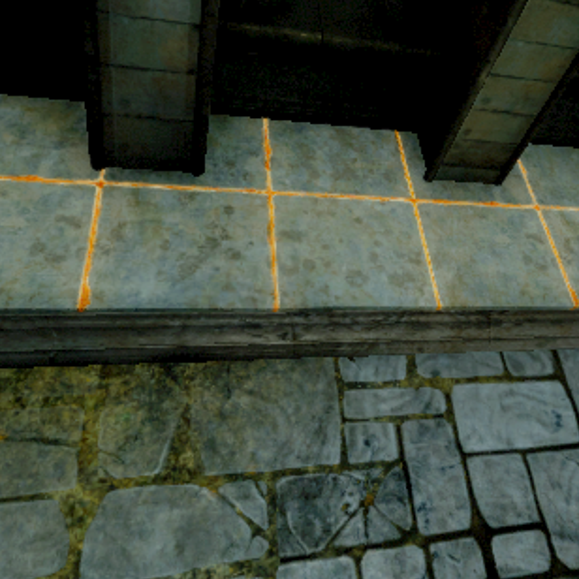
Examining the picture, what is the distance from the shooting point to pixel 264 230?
4.20m

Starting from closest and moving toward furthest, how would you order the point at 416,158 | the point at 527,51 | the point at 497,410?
the point at 527,51 → the point at 497,410 → the point at 416,158

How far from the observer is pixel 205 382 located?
3.93 m

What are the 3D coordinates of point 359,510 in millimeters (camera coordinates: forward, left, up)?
(3682, -438, -1243)

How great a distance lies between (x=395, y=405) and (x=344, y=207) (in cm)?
144

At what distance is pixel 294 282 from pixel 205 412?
0.93m

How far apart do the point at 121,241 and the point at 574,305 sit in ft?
10.5

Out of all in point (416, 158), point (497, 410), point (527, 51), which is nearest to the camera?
point (527, 51)

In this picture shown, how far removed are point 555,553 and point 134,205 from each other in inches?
134

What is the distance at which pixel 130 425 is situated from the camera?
374 centimetres

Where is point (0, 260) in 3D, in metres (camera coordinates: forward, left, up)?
(3.81, 1.63, 0.21)

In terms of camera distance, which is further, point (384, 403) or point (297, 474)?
point (384, 403)

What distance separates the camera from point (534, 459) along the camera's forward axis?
13.0 ft

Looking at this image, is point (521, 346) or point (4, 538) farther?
point (521, 346)

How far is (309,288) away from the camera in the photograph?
402 cm

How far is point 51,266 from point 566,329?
11.7ft

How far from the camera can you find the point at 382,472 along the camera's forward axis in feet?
12.5

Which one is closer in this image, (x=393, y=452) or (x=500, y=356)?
(x=393, y=452)

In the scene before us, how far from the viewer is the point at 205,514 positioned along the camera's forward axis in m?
3.57

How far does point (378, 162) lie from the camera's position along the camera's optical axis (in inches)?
186

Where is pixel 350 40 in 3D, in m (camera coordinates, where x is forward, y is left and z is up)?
(4.08, -0.44, 1.78)

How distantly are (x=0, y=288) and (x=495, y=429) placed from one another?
10.3ft

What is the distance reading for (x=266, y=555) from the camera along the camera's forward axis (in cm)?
351
